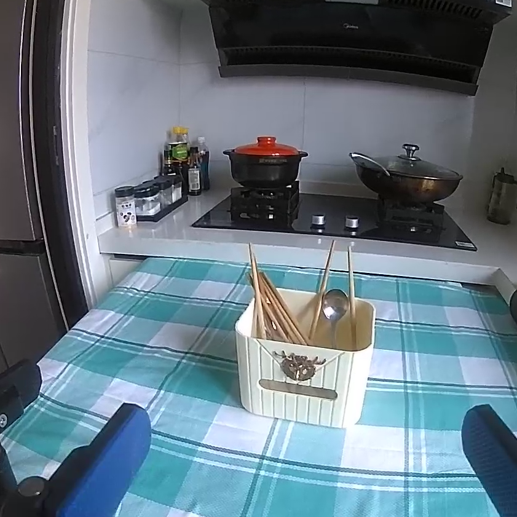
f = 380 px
Prompt: To slide the wok to the horizontal centre of the photo, which way should it move, left or right?
Response: left

Prompt: Which way should the camera pan to push the wok further from the centre of the view, right or left?
Response: left

